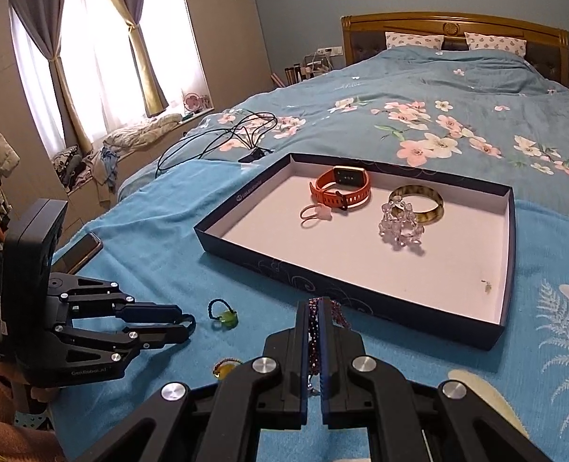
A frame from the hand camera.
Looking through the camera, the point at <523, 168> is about 44 cm away.
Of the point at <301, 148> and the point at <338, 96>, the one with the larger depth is the point at <338, 96>.
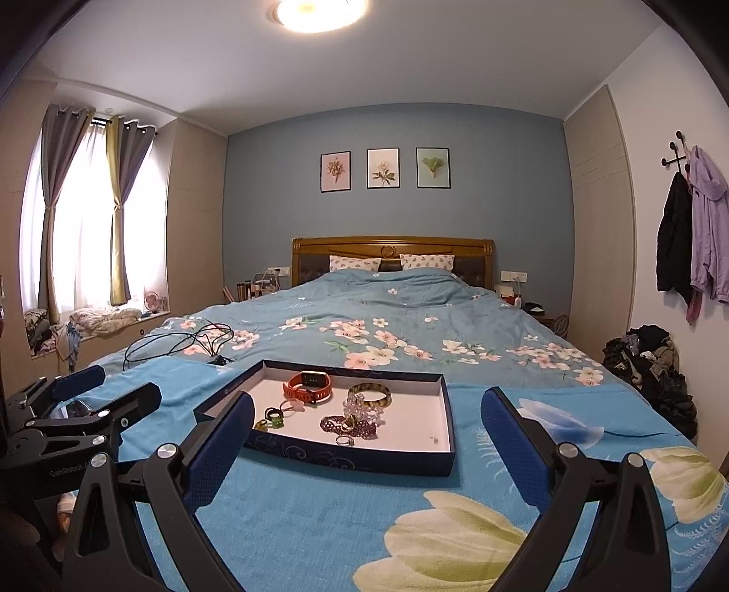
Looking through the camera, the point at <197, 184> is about 221 cm away.
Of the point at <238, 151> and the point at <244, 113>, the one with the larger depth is the point at <238, 151>.
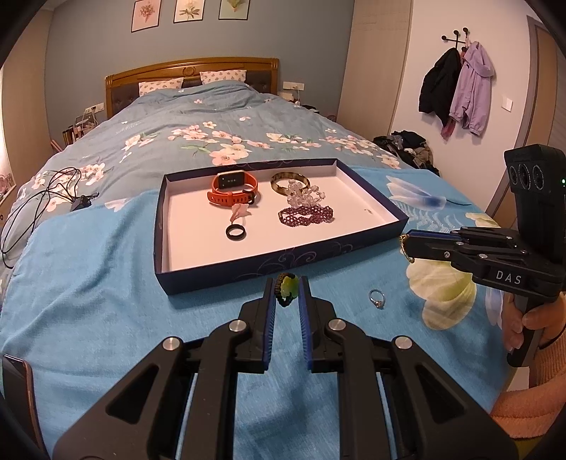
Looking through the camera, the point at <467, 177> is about 115 cm away.
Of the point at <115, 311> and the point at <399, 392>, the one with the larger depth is the point at <115, 311>.
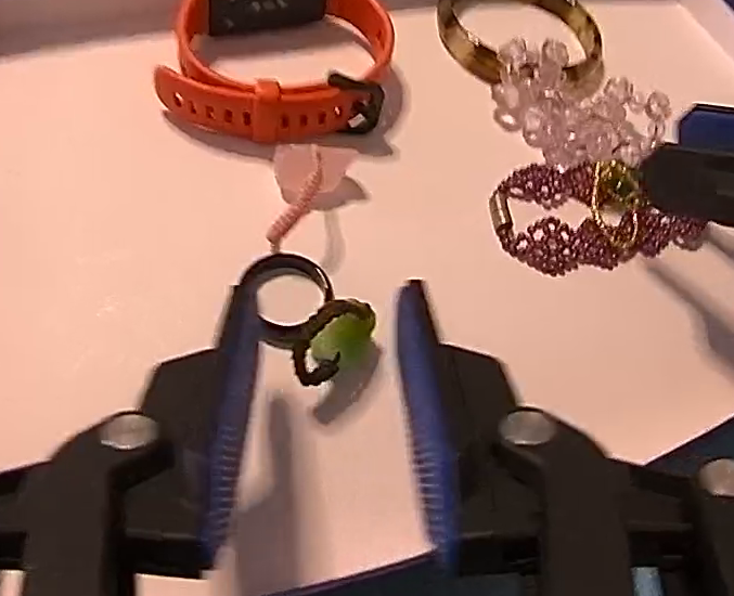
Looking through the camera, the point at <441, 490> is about 8 cm away.
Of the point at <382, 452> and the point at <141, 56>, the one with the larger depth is the point at <141, 56>.
